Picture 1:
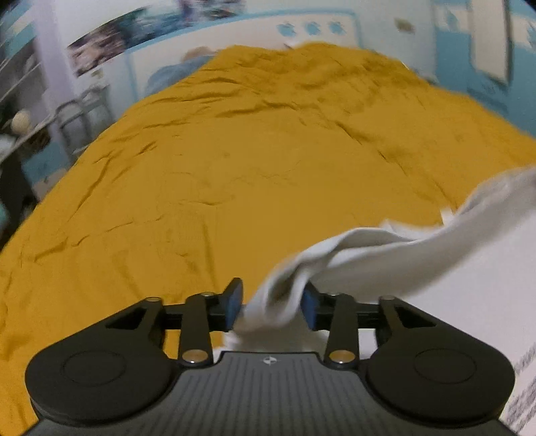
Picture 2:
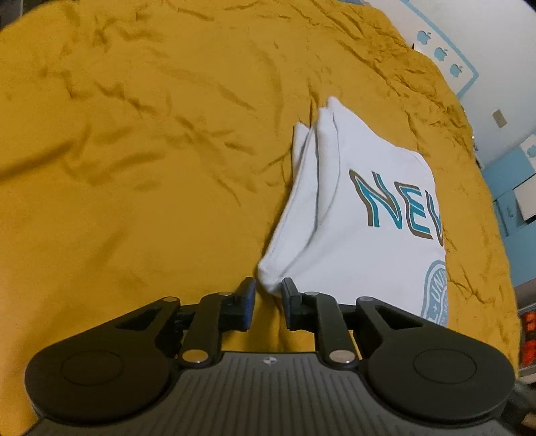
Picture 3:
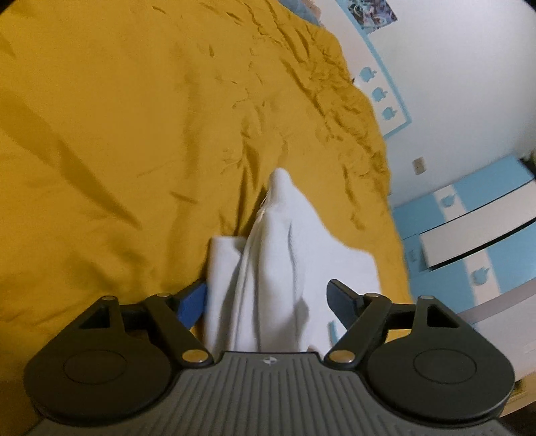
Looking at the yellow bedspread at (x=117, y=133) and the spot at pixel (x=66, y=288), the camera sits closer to the spot at pixel (x=66, y=288).
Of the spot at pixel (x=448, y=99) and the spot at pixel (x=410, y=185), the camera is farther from the spot at pixel (x=410, y=185).
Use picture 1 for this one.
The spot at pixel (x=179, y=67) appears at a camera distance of 1009 millimeters.
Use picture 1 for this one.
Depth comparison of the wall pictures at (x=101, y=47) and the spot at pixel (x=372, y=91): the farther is the wall pictures at (x=101, y=47).
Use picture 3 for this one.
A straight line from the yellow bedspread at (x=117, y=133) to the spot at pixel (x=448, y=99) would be 2105 millimeters long.
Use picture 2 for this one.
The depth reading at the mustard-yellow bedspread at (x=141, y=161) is 171 millimeters.
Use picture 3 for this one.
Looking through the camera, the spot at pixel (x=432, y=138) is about 1617 millimeters away.
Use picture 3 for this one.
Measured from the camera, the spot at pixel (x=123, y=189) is 110 millimeters away.
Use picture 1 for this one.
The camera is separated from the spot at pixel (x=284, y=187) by 330 millimeters.
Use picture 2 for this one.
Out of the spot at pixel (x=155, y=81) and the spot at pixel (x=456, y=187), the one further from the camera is the spot at pixel (x=456, y=187).
